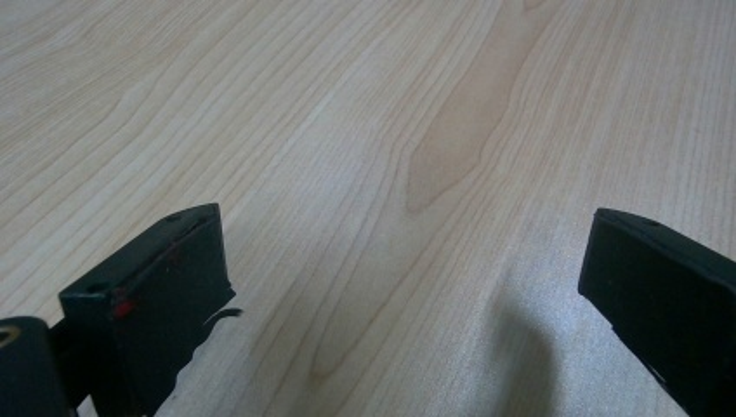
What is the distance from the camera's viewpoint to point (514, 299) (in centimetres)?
11.2

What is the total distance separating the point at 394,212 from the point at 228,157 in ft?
0.217

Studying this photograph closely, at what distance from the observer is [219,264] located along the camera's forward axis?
86 millimetres

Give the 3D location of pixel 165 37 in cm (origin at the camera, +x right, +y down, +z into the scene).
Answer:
(-9.6, -8.1, 17.7)

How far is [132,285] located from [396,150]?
0.100m

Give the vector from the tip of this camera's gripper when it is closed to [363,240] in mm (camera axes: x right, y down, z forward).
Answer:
(-11, 3, 9)

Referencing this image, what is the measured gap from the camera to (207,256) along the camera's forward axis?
0.081m

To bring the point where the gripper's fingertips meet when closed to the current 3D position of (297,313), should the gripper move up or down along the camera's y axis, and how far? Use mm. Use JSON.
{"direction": "down", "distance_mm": 23}

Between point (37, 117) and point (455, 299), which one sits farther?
point (37, 117)

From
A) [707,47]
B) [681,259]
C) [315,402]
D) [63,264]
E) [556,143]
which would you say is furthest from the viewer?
[707,47]

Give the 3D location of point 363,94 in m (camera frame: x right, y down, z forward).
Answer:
(-0.002, -0.047, 0.155)

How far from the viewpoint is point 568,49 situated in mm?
167

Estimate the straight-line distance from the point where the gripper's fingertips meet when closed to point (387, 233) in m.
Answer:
0.010

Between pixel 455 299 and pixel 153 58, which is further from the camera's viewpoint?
pixel 153 58

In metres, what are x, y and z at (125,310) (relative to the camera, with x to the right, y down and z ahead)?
(-0.038, 0.016, 0.059)

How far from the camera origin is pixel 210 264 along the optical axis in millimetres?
82

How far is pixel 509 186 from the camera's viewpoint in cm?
13.1

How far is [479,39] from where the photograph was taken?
6.77 inches

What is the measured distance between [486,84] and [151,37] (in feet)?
0.513

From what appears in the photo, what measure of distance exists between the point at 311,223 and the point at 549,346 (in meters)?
0.080

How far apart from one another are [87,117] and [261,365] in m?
0.127

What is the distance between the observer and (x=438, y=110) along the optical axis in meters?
0.150

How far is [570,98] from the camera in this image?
15.2 centimetres

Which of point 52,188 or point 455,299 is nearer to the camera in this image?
point 455,299

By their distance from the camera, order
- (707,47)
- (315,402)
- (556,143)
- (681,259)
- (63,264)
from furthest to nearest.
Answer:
(707,47)
(556,143)
(63,264)
(315,402)
(681,259)

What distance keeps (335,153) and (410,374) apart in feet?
0.260

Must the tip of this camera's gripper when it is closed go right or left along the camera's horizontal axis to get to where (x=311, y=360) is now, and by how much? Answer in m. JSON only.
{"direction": "left", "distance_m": 0.025}
